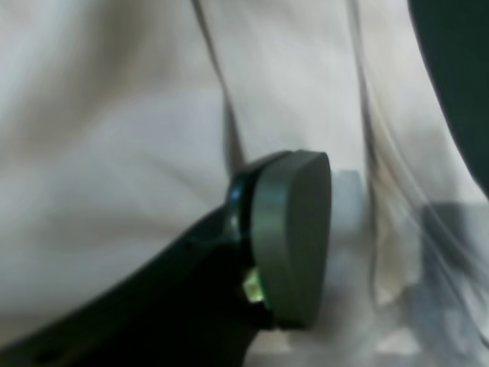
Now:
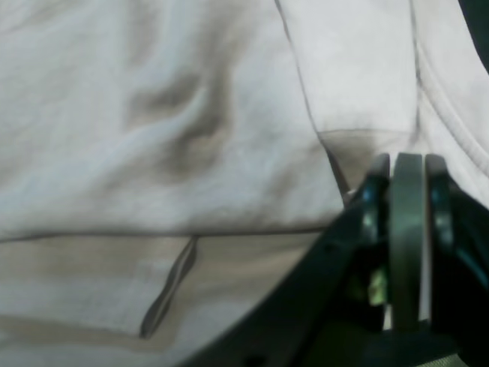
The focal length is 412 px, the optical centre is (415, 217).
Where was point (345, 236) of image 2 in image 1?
on the gripper
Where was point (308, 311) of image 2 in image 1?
on the gripper
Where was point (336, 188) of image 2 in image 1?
hidden
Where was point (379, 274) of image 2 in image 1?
on the gripper
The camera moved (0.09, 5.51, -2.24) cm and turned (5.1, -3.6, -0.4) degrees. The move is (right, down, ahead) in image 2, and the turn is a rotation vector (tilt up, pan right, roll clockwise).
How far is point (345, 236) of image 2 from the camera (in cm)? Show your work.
Same point in image 1: it moves with the camera, so can't triangulate
Depth ≈ 8.8 cm
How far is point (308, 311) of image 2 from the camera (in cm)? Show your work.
Same point in image 1: it moves with the camera, so can't triangulate
Depth ≈ 6.7 cm
